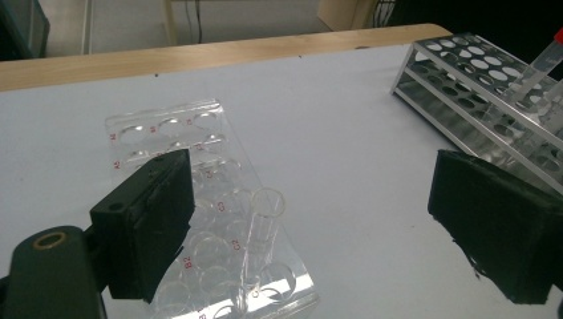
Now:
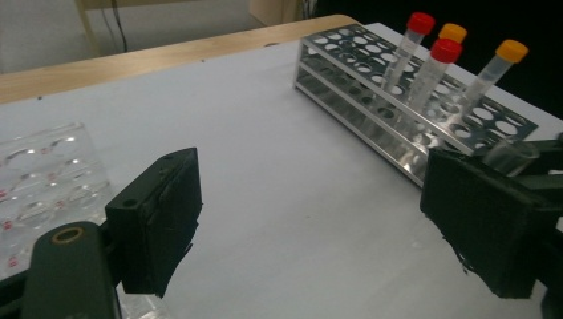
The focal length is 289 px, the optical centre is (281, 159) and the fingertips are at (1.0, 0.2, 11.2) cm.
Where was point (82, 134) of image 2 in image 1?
[219, 111]
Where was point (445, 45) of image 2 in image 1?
out of view
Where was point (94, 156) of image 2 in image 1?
[232, 132]
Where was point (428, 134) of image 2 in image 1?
[556, 161]
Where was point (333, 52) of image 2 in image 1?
[448, 60]
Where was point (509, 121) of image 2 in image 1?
out of view
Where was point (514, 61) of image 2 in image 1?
out of view
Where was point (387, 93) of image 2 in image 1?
[514, 110]
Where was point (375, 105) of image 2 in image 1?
[490, 121]
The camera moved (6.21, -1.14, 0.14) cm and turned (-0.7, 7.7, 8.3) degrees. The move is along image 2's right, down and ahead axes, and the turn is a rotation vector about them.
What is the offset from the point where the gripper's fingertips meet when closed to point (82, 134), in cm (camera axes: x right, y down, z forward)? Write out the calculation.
Match in image 1: (219, 111)
Lens distortion: small
Corrected for the turn = (219, 111) rotated by (0.7, -7.7, -8.3) degrees = (170, 118)
Parallax in x = 170 − 82 = 88 px
Pixels from centre = 170 − 281 = -111 px
Depth = (focal length × move right − pixels from centre × move ahead) / parallax = (289 × 6.21 − (-111) × 0.14) / 88 = (1794.69 − (-15.54)) / 88 = 1810.23 / 88 = 20.6 cm
Right of the camera = (x − centre x) × depth / focal length = (82 − 281) × 20.6 / 289 = -14.2 cm
Down from the camera = (y − centre y) × depth / focal length = (134 − 159) × 20.6 / 289 = -1.8 cm
From the fingertips = (right, down, depth) − fingertips = (-14.2, -1.8, 20.6) − (1.0, 0.2, 11.2) = (-15.2, -2.0, 9.4) cm
Between the fingers? no
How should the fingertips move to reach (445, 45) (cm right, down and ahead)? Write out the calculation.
Match in image 1: out of view, so can't triangulate
Depth ≈ 22.7 cm
Right of the camera = (x − centre x) × depth / focal length = (445 − 281) × 22.7 / 289 = 12.9 cm
Down from the camera = (y − centre y) × depth / focal length = (45 − 159) × 22.7 / 289 = -9.0 cm
From the fingertips = (right, down, depth) − fingertips = (12.9, -9.0, 22.7) − (1.0, 0.2, 11.2) = (11.9, -9.2, 11.5) cm
Between the fingers? no
